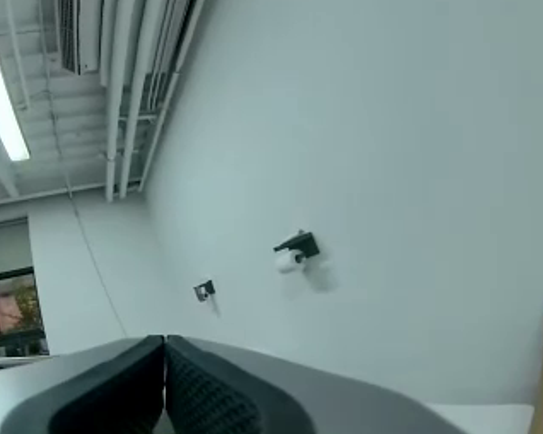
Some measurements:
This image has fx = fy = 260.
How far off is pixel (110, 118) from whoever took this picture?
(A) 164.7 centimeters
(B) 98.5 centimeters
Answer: (A)
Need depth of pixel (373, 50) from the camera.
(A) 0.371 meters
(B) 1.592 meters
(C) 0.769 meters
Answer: (C)
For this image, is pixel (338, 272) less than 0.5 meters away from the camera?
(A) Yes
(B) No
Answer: (B)
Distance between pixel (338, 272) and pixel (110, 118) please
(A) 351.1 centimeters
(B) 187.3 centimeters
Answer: (B)
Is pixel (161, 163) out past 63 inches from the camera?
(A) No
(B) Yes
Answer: (B)
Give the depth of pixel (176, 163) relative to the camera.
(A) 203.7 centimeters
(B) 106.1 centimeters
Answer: (A)
